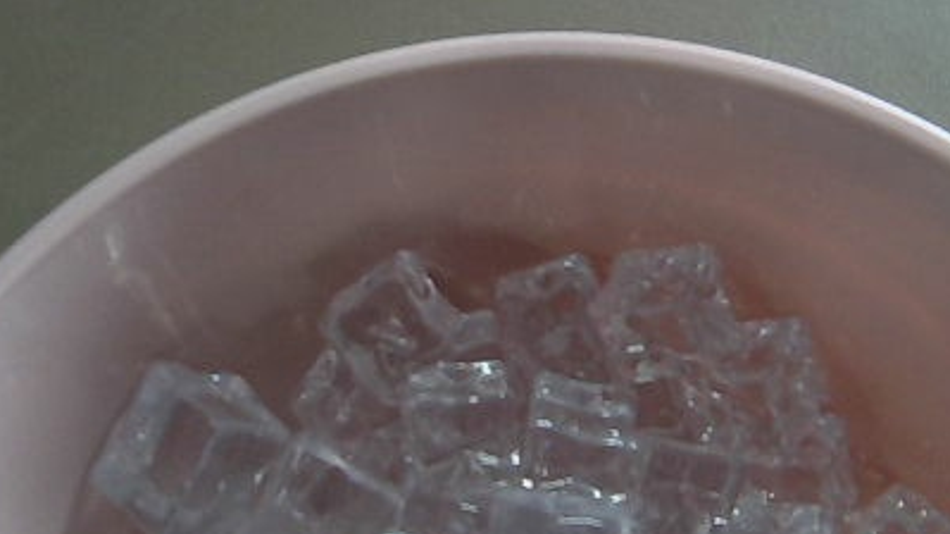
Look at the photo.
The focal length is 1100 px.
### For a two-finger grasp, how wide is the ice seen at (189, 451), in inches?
1.0in

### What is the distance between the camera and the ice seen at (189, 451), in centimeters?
19.5cm

